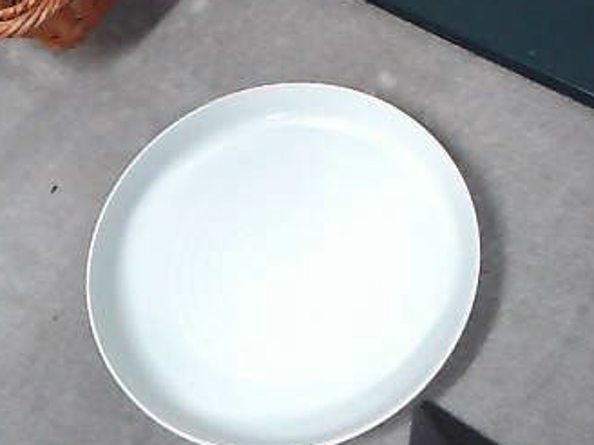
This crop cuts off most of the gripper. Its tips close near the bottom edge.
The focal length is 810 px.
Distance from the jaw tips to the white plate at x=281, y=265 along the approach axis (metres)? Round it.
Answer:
0.25 metres
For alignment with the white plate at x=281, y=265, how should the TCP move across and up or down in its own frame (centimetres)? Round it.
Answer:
Right by 4 centimetres; down by 8 centimetres
